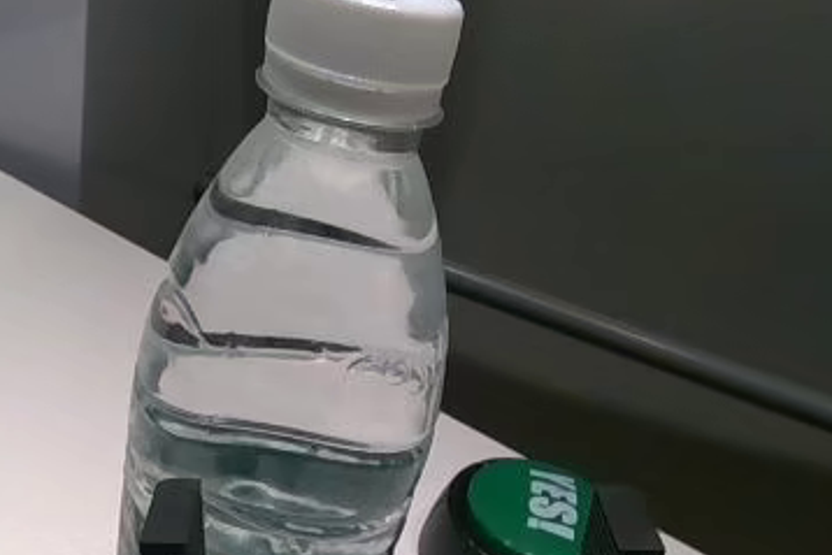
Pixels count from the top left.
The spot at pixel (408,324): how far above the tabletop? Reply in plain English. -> Its height is 17.5 cm.
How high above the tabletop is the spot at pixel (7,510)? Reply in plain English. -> Its height is 0.0 cm.
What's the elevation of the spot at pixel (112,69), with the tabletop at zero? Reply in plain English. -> It's 7.6 cm up.
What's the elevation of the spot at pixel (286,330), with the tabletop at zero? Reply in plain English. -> Its height is 17.3 cm.
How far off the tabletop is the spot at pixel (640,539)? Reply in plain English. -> Its height is 15.4 cm.
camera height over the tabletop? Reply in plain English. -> The camera is at 25.0 cm.
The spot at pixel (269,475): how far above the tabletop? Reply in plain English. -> It's 14.6 cm up.
